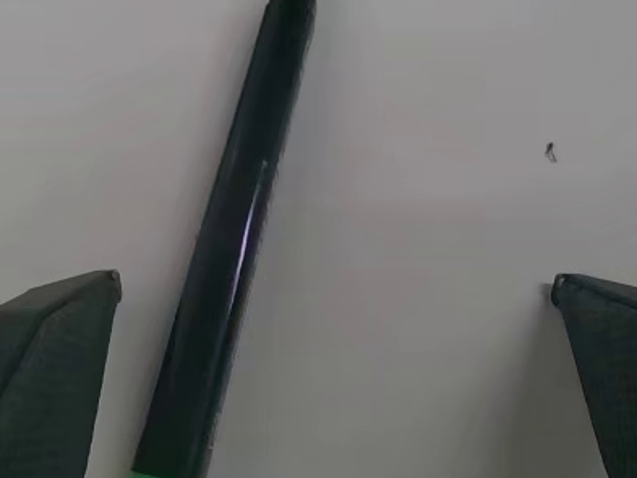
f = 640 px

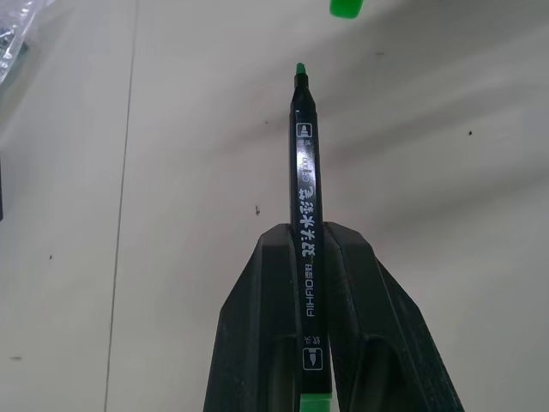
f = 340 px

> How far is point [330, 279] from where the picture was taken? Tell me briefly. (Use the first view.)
Along the camera's viewing axis, point [330, 279] is 105 millimeters out.
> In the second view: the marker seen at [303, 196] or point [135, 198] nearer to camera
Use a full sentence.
Measured from the camera, the closer of the marker seen at [303, 196] and point [135, 198] is the marker seen at [303, 196].
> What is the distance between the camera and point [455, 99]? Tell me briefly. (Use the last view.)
Point [455, 99] sits 176 millimeters from the camera.
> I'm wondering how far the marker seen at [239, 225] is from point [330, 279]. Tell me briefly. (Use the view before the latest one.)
Point [330, 279] and the marker seen at [239, 225] are 18 millimeters apart.
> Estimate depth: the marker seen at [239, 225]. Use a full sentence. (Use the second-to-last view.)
Measured from the camera, the marker seen at [239, 225] is 97 millimeters away.
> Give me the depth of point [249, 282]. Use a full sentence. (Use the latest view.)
By my estimate, point [249, 282] is 73 millimeters from the camera.
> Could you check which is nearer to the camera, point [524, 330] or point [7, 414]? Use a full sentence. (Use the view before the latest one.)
Comparing point [524, 330] and point [7, 414], the smaller distance from the camera belongs to point [7, 414].
